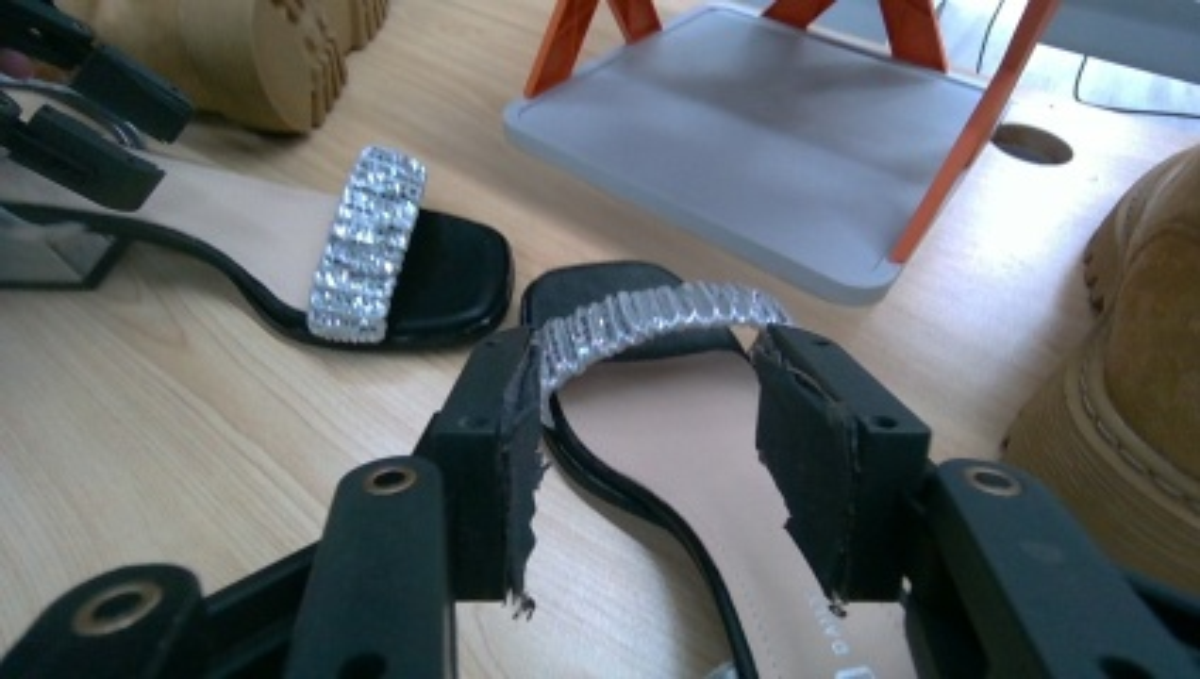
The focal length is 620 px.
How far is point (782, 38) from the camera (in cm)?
45.7
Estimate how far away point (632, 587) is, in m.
0.196
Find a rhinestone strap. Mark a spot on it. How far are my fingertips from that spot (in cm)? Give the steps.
Where the fingertips would meet: pixel (647, 374), depth: about 11.2 cm
Rhinestone strap: pixel (366, 239), depth: about 24.4 cm
Ahead = object depth - fingertip depth = 24.4 - 11.2 = 13.2 cm
Right of the fingertips: about -10.1 cm
Down from the fingertips: about -4.6 cm
Total distance = sqrt(ahead^2 + right^2 + down^2) = sqrt(13.2^2 + (-10.1)^2 + (-4.6)^2) = 17.2 cm
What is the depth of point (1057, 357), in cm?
26.7
